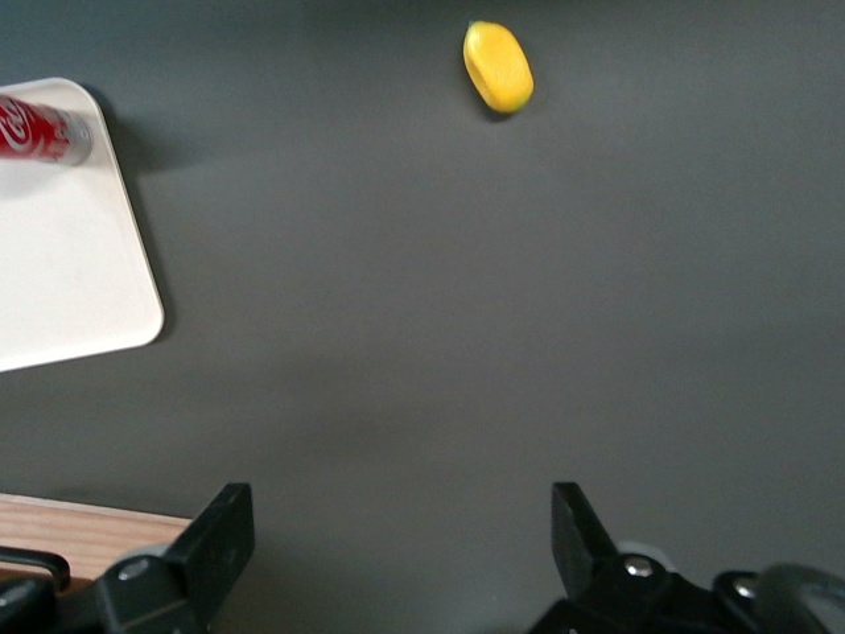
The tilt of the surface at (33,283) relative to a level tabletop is 1 deg.
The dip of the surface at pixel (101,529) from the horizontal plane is 52 deg.
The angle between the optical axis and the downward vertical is 12 deg.
